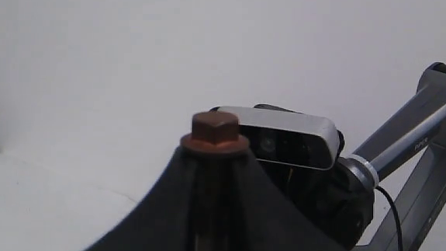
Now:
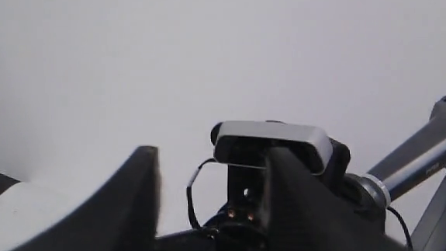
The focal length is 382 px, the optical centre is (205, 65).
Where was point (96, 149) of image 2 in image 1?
[72, 119]
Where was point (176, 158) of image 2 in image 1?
[156, 128]
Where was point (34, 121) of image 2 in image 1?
[4, 90]
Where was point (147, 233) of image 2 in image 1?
on the gripper
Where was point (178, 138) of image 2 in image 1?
[158, 107]
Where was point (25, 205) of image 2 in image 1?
out of view
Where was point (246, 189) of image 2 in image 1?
moved
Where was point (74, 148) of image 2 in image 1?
[48, 118]
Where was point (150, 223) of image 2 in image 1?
on the gripper
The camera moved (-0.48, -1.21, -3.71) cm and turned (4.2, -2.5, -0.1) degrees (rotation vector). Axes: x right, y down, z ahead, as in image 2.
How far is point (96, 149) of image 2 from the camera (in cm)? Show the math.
Same point in image 1: (72, 119)
Lens distortion: small
Corrected for the turn = (72, 119) rotated by (-4.2, 2.5, 0.1) degrees = (89, 147)
Disparity in x = 89 − 96 = -7 px, too small to triangulate
Estimated depth ≈ 78.4 cm
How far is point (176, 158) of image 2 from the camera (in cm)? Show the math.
Same point in image 1: (156, 128)
Lens distortion: small
Corrected for the turn = (156, 128) rotated by (-4.2, 2.5, 0.1) degrees = (172, 157)
Disparity in x = 172 − 176 = -4 px, too small to triangulate
Estimated depth ≈ 73.9 cm
